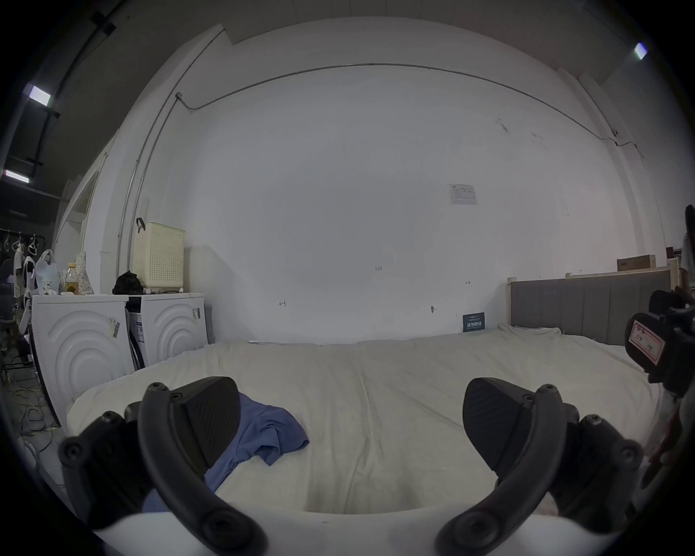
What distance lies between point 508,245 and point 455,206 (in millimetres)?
507

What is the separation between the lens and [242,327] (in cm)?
134.2

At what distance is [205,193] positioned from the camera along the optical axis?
1439 millimetres

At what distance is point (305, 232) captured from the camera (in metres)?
1.342

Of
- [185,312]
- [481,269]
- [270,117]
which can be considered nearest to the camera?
[185,312]

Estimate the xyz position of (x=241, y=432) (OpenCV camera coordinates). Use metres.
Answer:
(-0.247, 0.357, 0.350)

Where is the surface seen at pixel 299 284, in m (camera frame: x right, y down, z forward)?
(-0.319, 0.038, 1.325)

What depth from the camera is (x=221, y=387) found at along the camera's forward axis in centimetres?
7.0

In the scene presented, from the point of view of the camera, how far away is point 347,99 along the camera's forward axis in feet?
4.573

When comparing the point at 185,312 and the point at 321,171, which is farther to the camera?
the point at 321,171

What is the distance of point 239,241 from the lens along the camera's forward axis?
138.0cm

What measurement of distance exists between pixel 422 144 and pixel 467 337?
1414 mm

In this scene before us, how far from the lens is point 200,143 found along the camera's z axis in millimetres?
1496

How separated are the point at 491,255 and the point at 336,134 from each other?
148.5cm

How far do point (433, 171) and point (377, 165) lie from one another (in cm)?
41.4

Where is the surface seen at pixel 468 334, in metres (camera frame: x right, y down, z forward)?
(0.739, 0.343, 1.103)

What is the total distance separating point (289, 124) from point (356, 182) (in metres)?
0.877

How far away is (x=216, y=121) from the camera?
150.5 centimetres

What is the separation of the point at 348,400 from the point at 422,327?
0.863 metres

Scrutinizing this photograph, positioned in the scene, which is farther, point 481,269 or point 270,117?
point 270,117

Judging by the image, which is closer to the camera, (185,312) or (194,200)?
(185,312)

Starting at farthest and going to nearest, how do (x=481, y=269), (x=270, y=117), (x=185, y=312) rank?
1. (x=270, y=117)
2. (x=481, y=269)
3. (x=185, y=312)

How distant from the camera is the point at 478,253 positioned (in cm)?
124.3
